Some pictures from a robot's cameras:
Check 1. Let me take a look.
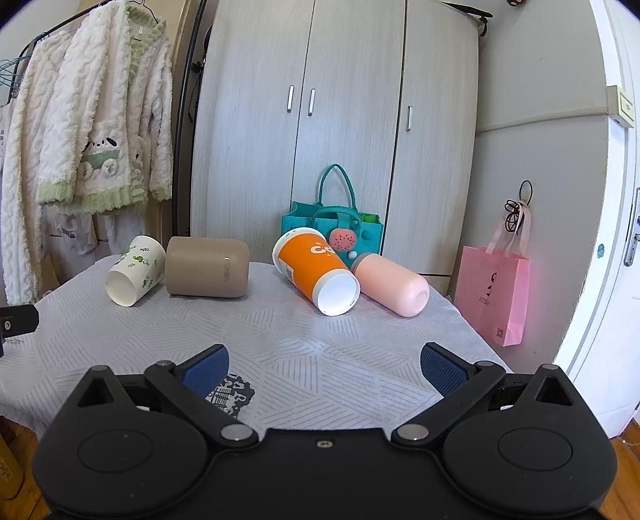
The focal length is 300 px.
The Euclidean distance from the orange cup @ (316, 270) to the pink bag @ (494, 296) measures 698 millimeters.
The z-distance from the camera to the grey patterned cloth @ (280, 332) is 313 millimeters.
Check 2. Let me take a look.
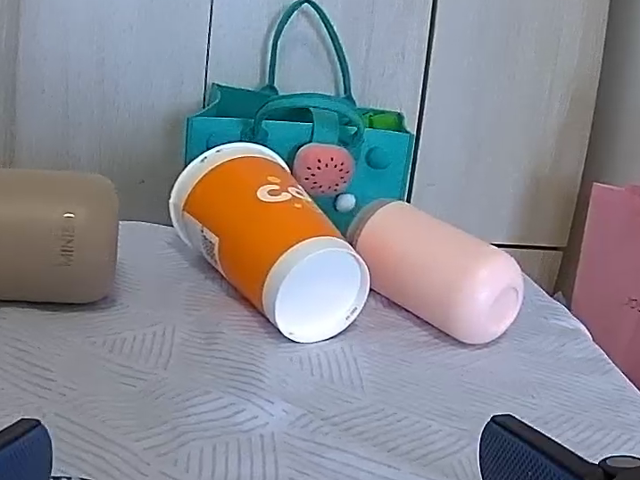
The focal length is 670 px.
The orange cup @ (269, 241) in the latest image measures 70 millimeters across.
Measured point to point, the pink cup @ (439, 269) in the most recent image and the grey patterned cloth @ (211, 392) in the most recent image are 159 millimeters apart.
